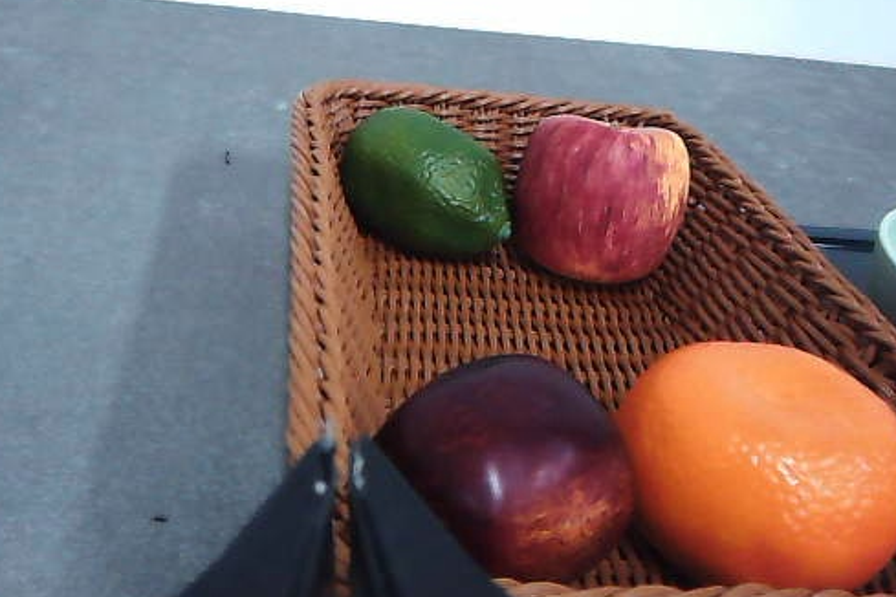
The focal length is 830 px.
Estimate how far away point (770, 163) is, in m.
0.546
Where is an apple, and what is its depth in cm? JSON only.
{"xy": [601, 193], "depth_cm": 33.2}
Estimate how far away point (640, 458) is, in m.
0.228
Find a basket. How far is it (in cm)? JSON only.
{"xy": [385, 319], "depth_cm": 33.3}
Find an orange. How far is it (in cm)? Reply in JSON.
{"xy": [772, 466], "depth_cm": 20.8}
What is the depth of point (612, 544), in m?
0.208
